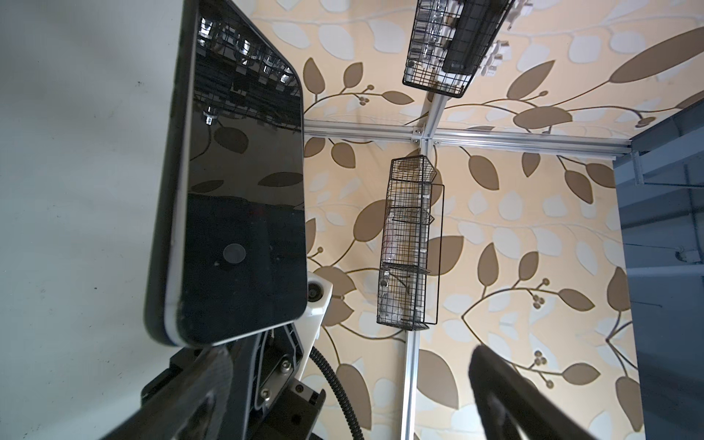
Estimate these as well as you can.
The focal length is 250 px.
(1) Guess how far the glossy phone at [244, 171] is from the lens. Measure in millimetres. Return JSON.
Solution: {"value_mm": 108}
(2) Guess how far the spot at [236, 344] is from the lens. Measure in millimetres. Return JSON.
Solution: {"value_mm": 125}
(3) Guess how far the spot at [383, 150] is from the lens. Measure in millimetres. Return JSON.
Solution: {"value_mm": 771}
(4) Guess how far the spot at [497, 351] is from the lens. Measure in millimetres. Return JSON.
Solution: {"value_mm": 613}
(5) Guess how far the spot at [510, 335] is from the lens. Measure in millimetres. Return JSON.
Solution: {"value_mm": 618}
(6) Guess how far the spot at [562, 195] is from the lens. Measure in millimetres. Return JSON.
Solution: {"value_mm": 684}
